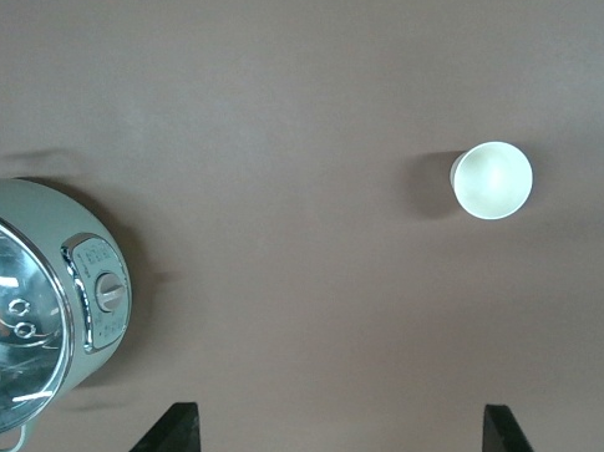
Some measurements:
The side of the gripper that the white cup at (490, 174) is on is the right.
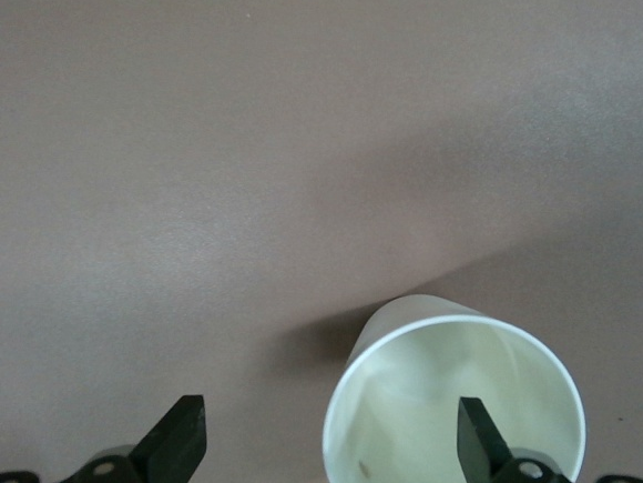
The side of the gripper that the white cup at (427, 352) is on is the right.
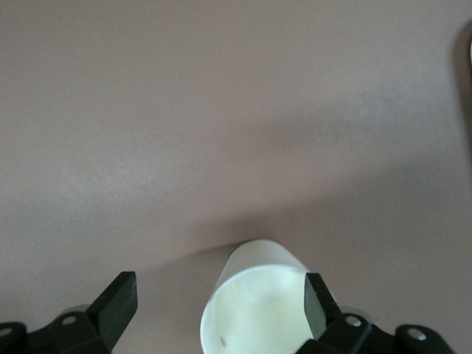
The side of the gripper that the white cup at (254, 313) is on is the right.
